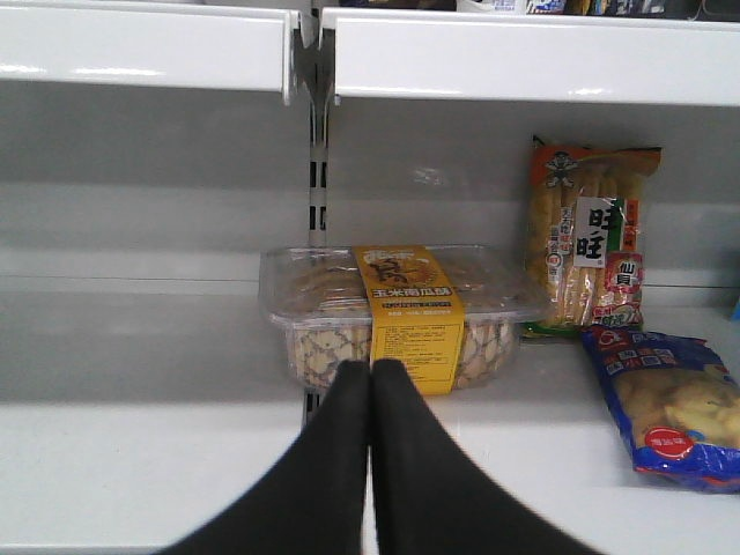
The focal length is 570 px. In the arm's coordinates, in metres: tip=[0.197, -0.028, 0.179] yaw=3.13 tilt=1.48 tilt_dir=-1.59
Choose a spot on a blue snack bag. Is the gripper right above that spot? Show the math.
Blue snack bag: at (672, 396)
Where the gripper would land: (364, 509)
Offset right in the picture ~ 0.244 m
Offset up in the picture ~ 0.251 m
Picture right, in the arm's axes = (cos(yaw), sin(yaw)) = (cos(3.13), sin(3.13)) = (-1.000, 0.012)
Picture up, in the arm's axes = (-sin(yaw), cos(yaw)) = (-0.012, -1.000)
Move = offset right * picture right + offset up * picture up = 0.244 * (-1.000, 0.012) + 0.251 * (-0.012, -1.000) = (-0.247, -0.248) m
Target = tip + move = (0.197, -0.028) + (-0.247, -0.248) = (-0.050, -0.276) m
Length of the move = sqrt((-0.247)**2 + (-0.248)**2) = 0.350 m
Lined up (within 0.02 m)? 0.350 >= 0.02, so no
